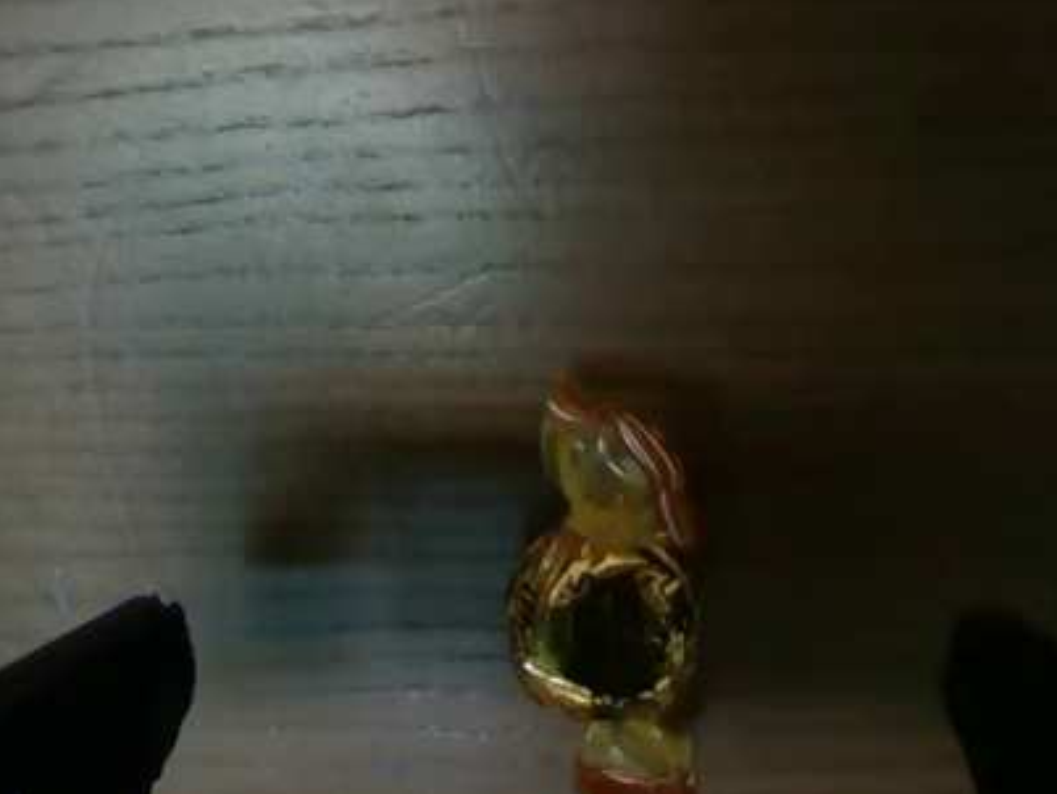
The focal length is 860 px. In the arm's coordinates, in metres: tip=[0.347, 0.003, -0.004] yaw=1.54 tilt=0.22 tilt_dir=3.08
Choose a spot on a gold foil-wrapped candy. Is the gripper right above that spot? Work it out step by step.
Gold foil-wrapped candy: at (600, 613)
Spot straight below the gripper: (579, 609)
Offset right in the image: about 0.002 m
Offset up in the image: about 0.001 m
Image right, in the arm's axes = (cos(yaw), sin(yaw)) = (cos(1.54), sin(1.54)) = (0.031, 1.000)
Image up, in the arm's axes = (-sin(yaw), cos(yaw)) = (-1.000, 0.031)
Move = offset right * image right + offset up * image up = 0.002 * (0.031, 1.000) + 0.001 * (-1.000, 0.031) = (-0.001, 0.002) m
New position = tip + move = (0.347, 0.003) + (-0.001, 0.002) = (0.346, 0.005) m
Length of the move = sqrt((-0.001)^2 + 0.002^2) = 0.002 m
Lined up (within 0.02 m)? 0.002 < 0.02, so yes
